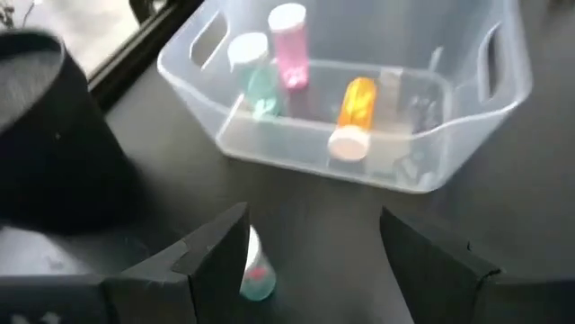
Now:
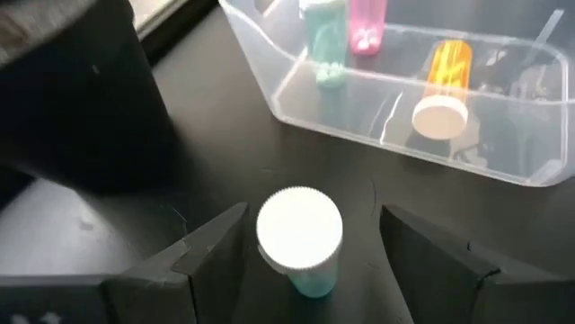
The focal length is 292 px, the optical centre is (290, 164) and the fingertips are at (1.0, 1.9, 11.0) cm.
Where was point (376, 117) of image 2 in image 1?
[303, 147]
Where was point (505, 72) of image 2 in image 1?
[405, 97]
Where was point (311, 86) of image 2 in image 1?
[249, 124]
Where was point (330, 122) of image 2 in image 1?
[267, 152]
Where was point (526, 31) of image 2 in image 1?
[417, 63]
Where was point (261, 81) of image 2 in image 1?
[205, 124]
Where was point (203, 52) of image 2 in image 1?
[154, 95]
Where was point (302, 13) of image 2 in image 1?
[232, 69]
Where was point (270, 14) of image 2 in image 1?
[207, 69]
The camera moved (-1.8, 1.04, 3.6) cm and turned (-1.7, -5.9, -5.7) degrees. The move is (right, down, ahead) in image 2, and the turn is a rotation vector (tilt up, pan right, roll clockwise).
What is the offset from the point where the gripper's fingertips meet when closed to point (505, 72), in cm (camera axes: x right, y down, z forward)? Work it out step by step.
Same point in image 1: (405, 97)
Lens distortion: small
With the camera's turn undone = (405, 97) rotated by (1.7, 5.9, 5.7) degrees = (449, 98)
Disparity in x = 449 - 505 = -56 px
Pixels from centre = 449 - 290 = 159 px
Depth = (focal length * move right - pixels from centre * move ahead) / disparity = (292 * (-1.8) - 159 * 3.6) / (-56) = (-525.6 - 572.4) / (-56) = -1098 / (-56) = 19.6 cm
Right of the camera: about 14.7 cm
Down from the camera: about -6.3 cm
From the fingertips = (right, down, depth) - fingertips = (14.7, -6.3, 19.6) - (1.0, 1.9, 11.0) = (13.7, -8.2, 8.6) cm
Is that point where the fingertips would close? no
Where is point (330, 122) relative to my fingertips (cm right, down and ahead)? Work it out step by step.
Same point in image 1: (267, 152)
Lens distortion: small
With the camera's turn undone = (267, 152) rotated by (1.7, 5.9, 5.7) degrees = (299, 143)
Disparity in x = 299 - 330 = -31 px
Pixels from centre = 299 - 290 = 9 px
Depth = (focal length * move right - pixels from centre * move ahead) / disparity = (292 * (-1.8) - 9 * 3.6) / (-31) = (-525.6 - 32.4) / (-31) = -558 / (-31) = 18.0 cm
Right of the camera = (x - centre x) * depth / focal length = (330 - 290) * 18.0 / 292 = 2.5 cm
Down from the camera = (y - centre y) * depth / focal length = (122 - 164) * 18.0 / 292 = -2.6 cm
From the fingertips = (right, down, depth) - fingertips = (2.5, -2.6, 18.0) - (1.0, 1.9, 11.0) = (1.5, -4.5, 7.0) cm
Is that point where the fingertips would close? no
